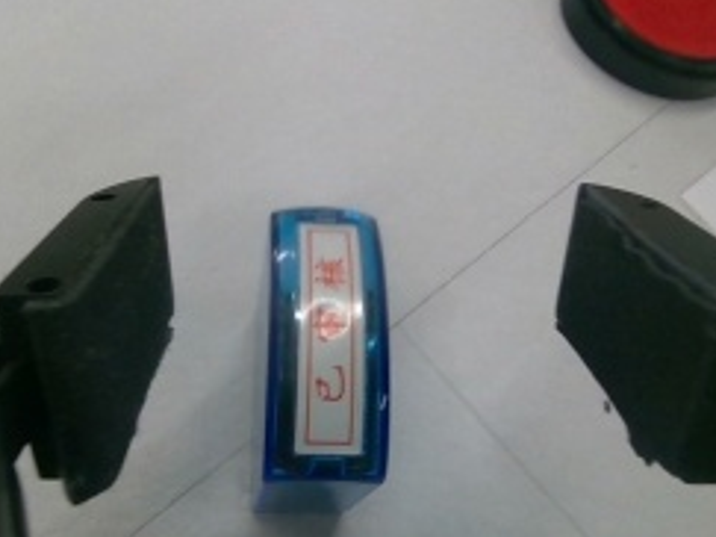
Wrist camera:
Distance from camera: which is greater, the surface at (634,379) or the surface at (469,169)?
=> the surface at (469,169)
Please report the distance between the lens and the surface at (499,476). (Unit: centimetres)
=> 15.2 cm
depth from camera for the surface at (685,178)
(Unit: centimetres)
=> 20.2 cm
